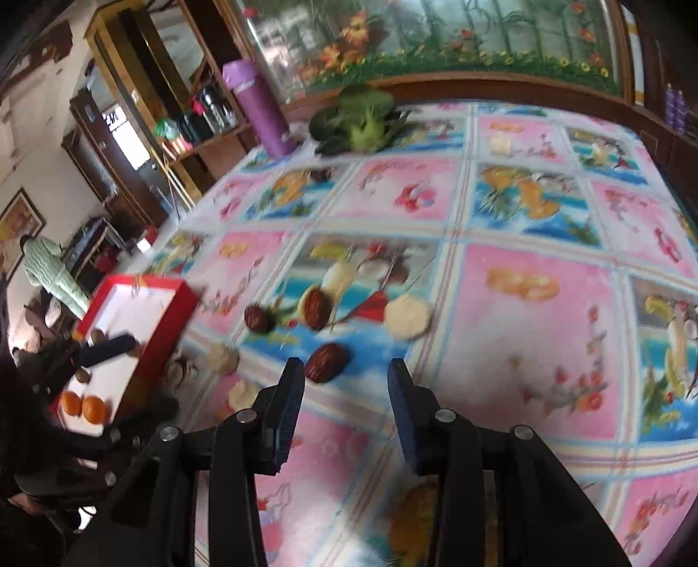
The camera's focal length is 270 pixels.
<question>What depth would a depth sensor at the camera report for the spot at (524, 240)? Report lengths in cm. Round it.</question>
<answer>17 centimeters.</answer>
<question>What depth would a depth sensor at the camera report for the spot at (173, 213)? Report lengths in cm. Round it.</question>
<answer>307 centimeters.</answer>
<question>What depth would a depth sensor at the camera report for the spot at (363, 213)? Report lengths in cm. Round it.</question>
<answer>25 centimeters.</answer>
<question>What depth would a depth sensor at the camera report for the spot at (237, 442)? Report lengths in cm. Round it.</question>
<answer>6 centimeters.</answer>
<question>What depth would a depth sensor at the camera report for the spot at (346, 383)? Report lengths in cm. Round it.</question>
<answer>16 centimeters.</answer>
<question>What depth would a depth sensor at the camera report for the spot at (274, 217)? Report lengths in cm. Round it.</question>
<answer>31 centimeters.</answer>
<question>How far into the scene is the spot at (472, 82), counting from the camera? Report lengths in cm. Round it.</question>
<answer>It's about 73 centimeters away.</answer>
